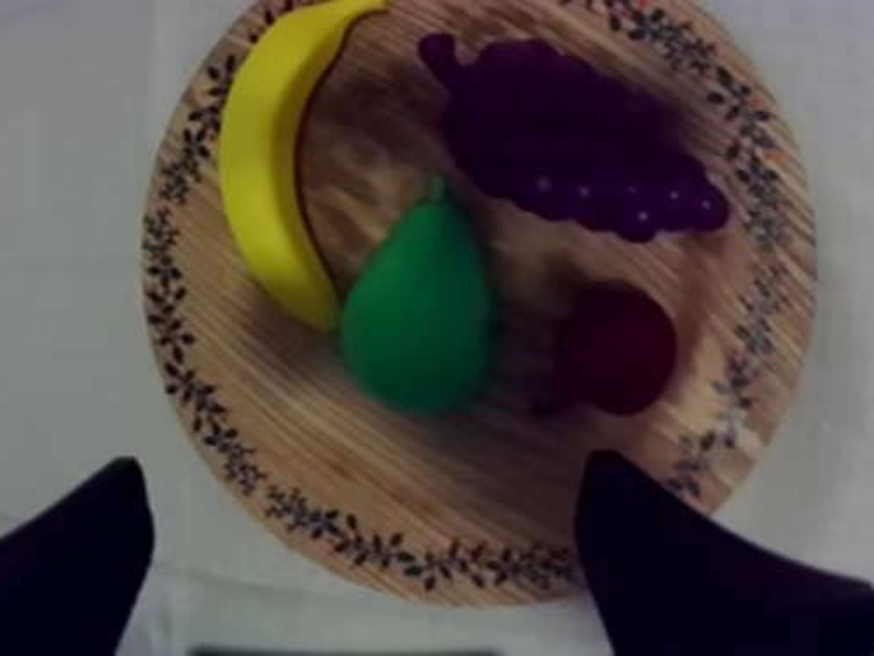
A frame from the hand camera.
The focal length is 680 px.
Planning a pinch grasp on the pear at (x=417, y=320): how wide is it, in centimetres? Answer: 6 cm or so.
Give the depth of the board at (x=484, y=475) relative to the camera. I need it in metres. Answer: Maybe 0.29 m.
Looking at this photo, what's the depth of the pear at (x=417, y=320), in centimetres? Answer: About 24 cm.
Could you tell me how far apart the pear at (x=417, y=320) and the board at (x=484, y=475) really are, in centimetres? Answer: Close to 9 cm.
